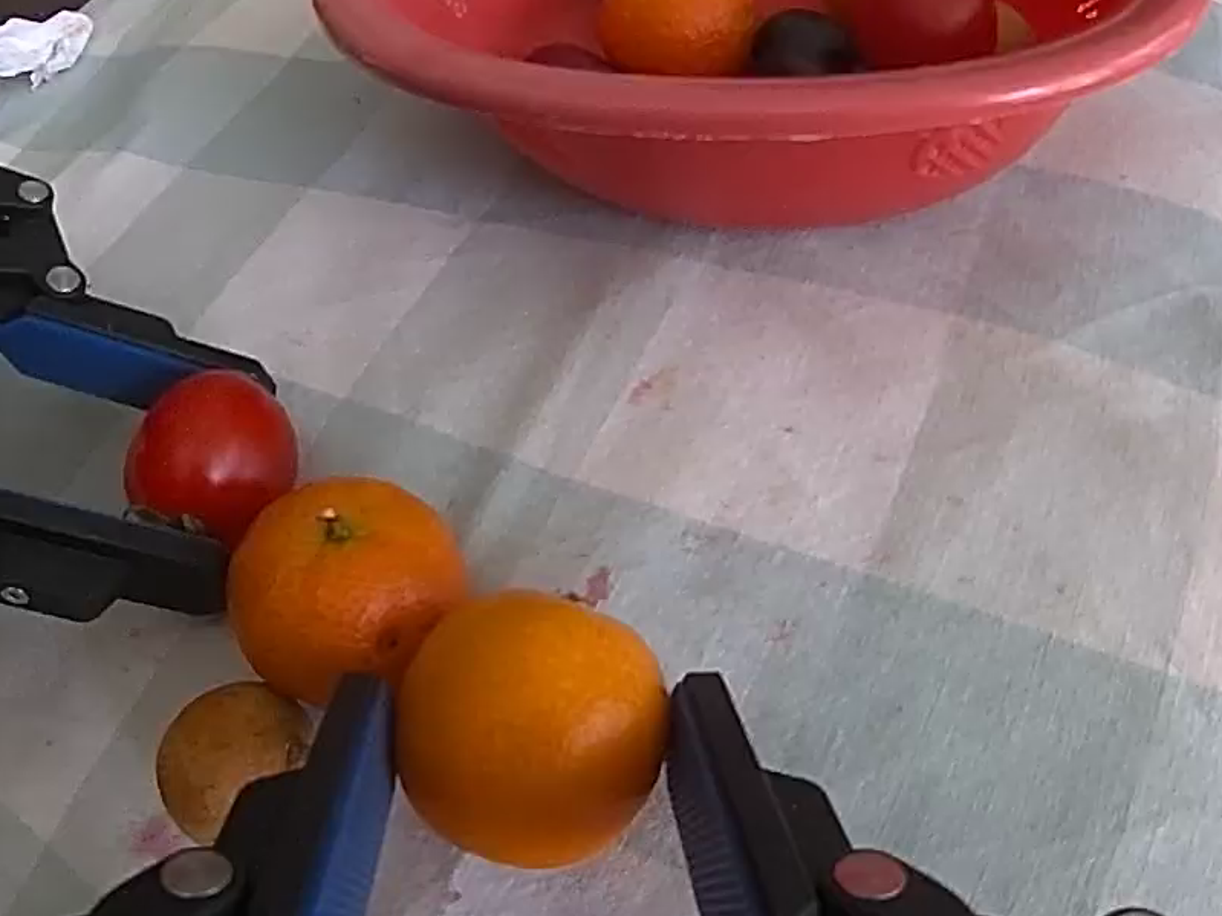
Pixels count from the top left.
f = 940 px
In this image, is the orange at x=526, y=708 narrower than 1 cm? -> no
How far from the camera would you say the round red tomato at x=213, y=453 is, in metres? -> That's 0.157 m.
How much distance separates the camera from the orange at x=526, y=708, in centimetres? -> The orange at x=526, y=708 sits about 10.9 cm away.
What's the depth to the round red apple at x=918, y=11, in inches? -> Depth: 6.2 in.
